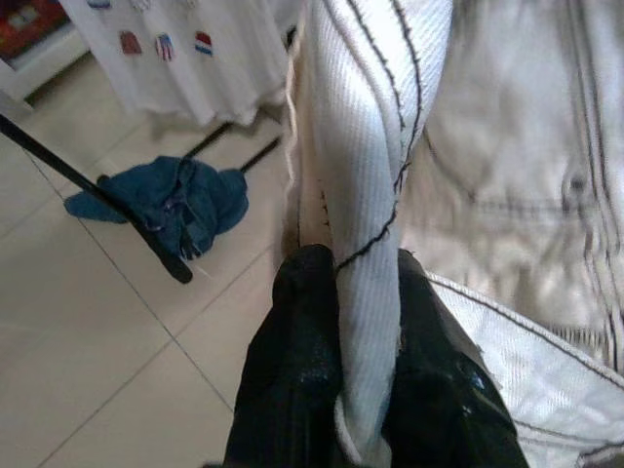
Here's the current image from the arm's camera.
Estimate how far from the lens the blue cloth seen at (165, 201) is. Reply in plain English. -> The photo places the blue cloth seen at (165, 201) at a depth of 944 mm.
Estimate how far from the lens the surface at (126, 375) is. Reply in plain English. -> The photo places the surface at (126, 375) at a depth of 851 mm.
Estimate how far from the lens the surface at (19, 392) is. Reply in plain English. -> The photo places the surface at (19, 392) at a depth of 860 mm.
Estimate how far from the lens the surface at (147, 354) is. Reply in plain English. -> The photo places the surface at (147, 354) at a depth of 861 mm.
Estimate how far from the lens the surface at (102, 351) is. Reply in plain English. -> The photo places the surface at (102, 351) at a depth of 870 mm.
